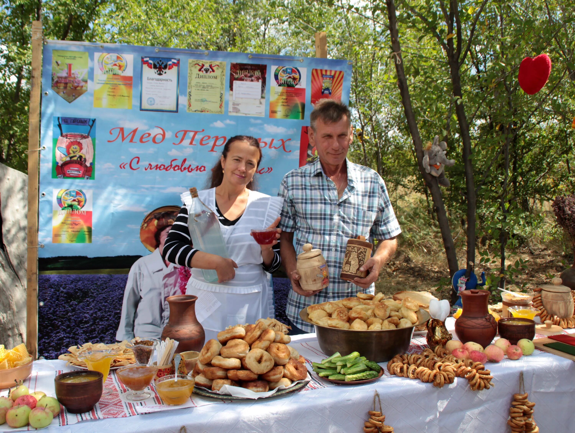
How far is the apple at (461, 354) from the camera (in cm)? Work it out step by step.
Endpoints: (451, 354), (469, 354)
Actual size ≈ 7.5 cm
Apparent size = 469 - 451 = 18 px
Focal length ≈ 450 px
Distance from the camera = focal length * actual size / apparent size = 450 * 7.5 / 18 = 187.5 cm
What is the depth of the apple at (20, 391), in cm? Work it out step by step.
Endpoints: (9, 396), (27, 387)
Actual size ≈ 6.8 cm
Apparent size = sqrt((27 - 9)^2 + (396 - 387)^2) = 20 px
Distance from the camera = focal length * actual size / apparent size = 450 * 6.8 / 20 = 153.0 cm
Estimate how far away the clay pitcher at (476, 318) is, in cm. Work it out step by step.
Endpoints: (484, 289), (484, 348)
Actual size ≈ 26.8 cm
Apparent size = 348 - 289 = 59 px
Distance from the camera = focal length * actual size / apparent size = 450 * 26.8 / 59 = 204.4 cm
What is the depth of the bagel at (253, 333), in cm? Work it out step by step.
Endpoints: (264, 322), (245, 341)
Actual size ≈ 9.7 cm
Apparent size = sqrt((264 - 245)^2 + (341 - 322)^2) = 27 px
Distance from the camera = focal length * actual size / apparent size = 450 * 9.7 / 27 = 161.7 cm
